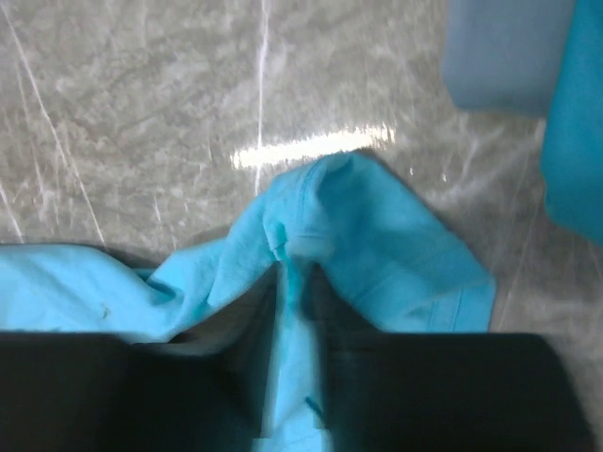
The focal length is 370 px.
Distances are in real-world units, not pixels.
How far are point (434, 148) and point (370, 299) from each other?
71 mm

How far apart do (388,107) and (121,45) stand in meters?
0.159

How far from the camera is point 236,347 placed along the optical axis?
0.066 m

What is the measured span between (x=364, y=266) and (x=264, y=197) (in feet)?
0.190

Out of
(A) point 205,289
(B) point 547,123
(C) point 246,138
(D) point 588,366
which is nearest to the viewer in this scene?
(B) point 547,123

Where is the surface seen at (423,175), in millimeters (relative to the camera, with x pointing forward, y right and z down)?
(153, 47, -20)

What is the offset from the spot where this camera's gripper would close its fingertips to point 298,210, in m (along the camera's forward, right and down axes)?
(0.010, 0.001, -0.024)

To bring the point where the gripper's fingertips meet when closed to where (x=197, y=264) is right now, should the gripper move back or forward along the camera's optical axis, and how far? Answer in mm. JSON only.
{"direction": "forward", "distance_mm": 59}

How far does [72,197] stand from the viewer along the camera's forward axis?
0.264 meters

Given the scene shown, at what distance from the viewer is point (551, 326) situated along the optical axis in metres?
0.146

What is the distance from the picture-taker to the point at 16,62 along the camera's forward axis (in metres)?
0.253

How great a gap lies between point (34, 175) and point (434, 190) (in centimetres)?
29.1

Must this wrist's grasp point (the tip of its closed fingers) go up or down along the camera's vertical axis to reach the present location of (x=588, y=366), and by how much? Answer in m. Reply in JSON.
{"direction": "down", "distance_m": 0.037}

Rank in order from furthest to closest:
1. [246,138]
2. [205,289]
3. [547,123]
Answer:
[205,289] > [246,138] > [547,123]

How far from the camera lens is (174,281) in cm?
22.1

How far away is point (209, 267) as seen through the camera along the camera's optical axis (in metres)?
0.206

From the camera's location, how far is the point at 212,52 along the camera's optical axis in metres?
0.183

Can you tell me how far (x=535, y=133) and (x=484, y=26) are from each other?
47 millimetres

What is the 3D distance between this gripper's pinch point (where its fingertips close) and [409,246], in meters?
0.050

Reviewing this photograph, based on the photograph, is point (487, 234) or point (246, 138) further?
point (246, 138)

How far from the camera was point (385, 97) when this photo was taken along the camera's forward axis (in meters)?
0.152

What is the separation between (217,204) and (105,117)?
96mm

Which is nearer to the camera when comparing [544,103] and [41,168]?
[544,103]

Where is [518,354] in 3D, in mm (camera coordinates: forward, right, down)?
(33, 19, 12)

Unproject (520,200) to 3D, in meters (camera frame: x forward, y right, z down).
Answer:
(0.140, 0.080, -0.009)

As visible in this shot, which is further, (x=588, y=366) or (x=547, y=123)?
(x=588, y=366)

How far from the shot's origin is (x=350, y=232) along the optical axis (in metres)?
0.164
